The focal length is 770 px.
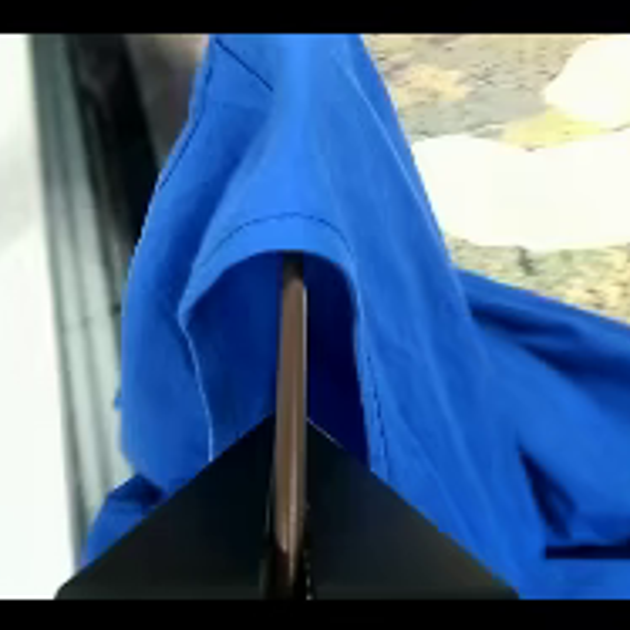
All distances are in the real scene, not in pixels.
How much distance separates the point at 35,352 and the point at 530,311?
1.141ft

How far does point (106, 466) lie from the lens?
1.568ft

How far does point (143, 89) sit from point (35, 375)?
34.8 centimetres

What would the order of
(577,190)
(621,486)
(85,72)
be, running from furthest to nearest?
(85,72)
(577,190)
(621,486)

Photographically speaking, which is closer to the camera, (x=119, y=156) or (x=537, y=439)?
(x=537, y=439)

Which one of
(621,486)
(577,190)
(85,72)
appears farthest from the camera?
(85,72)

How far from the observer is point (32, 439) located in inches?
19.90

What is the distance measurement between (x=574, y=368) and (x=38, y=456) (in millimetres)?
334

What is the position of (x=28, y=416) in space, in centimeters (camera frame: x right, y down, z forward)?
(-19.6, 6.9, 51.9)

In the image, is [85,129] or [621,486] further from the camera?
[85,129]

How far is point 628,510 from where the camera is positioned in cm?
36.3

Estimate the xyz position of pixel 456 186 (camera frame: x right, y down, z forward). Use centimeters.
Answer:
(10.2, -9.3, 57.2)

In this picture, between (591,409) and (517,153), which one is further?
(517,153)

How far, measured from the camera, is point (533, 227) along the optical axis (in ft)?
1.725

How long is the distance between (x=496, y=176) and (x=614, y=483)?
265 millimetres

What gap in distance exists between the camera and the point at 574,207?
0.528 m

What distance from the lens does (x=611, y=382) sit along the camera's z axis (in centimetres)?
40.4

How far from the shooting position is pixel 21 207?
67.5 centimetres

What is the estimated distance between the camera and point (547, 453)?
0.386 m

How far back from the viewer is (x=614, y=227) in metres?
0.509

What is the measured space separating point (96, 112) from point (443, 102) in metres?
0.337

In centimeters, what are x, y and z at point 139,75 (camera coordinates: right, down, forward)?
(-17.7, -24.1, 78.6)

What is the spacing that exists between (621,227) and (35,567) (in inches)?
16.51
